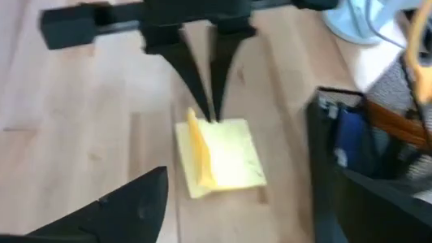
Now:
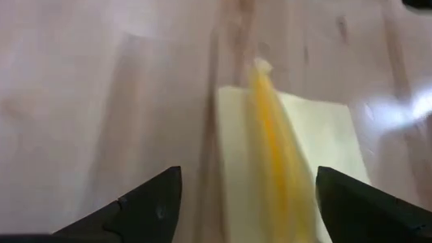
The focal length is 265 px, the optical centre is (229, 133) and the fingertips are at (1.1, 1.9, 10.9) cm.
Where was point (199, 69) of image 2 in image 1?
[166, 121]
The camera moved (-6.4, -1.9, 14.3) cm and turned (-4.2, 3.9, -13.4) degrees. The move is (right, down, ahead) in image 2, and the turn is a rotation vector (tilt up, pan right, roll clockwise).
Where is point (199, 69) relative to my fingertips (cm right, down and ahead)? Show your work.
In image 1: (166, 121)
Lens distortion: small
With the camera's turn undone = (166, 121) rotated by (4.2, -3.9, 13.4) degrees = (153, 84)
Parallax in x = 153 - 199 = -46 px
Pixels from centre = 153 - 229 = -76 px
Depth = (focal length * move right - pixels from centre * move ahead) / parallax = (265 * (-6.4) - (-76) * 14.3) / (-46) = (-1696 - (-1086.8)) / (-46) = -609.2 / (-46) = 13.2 cm
Right of the camera = (x - centre x) * depth / focal length = (199 - 229) * 13.2 / 265 = -1.5 cm
Down from the camera = (y - centre y) * depth / focal length = (69 - 133) * 13.2 / 265 = -3.2 cm
From the fingertips = (right, down, depth) - fingertips = (-1.5, -3.2, 13.2) - (1.1, 1.9, 10.9) = (-2.6, -5.1, 2.3) cm
Between the fingers? no
